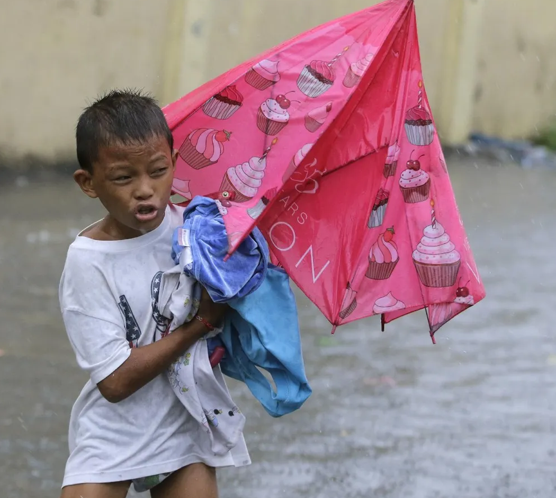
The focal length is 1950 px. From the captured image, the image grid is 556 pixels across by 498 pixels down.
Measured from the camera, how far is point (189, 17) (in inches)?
798

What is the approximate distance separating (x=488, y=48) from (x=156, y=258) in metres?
23.7

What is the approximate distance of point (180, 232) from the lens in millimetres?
4520

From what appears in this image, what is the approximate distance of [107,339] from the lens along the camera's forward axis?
450cm

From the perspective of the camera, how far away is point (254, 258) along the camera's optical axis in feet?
15.0

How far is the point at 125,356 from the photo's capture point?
4.52m

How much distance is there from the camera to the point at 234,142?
201 inches

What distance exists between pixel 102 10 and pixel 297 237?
579 inches

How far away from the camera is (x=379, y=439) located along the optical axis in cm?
821

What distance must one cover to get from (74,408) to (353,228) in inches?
33.5

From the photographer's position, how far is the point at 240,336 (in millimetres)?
4773

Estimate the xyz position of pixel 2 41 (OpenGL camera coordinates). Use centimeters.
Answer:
(-258, 193, -1820)

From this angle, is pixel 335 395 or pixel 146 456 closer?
pixel 146 456

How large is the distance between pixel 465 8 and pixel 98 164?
72.2ft

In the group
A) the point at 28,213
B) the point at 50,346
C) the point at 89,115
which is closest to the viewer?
the point at 89,115

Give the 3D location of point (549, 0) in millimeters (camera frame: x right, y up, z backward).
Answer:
(4038, 3695, -28951)

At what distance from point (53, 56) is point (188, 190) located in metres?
14.0

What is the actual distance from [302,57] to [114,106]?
2.16ft

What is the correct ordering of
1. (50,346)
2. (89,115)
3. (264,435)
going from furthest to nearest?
(50,346) → (264,435) → (89,115)

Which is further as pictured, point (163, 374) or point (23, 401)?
point (23, 401)

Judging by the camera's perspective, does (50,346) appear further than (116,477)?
Yes

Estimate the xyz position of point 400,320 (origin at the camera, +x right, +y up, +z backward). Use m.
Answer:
(0.74, -0.43, -11.67)

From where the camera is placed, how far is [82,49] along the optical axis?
19.3 m
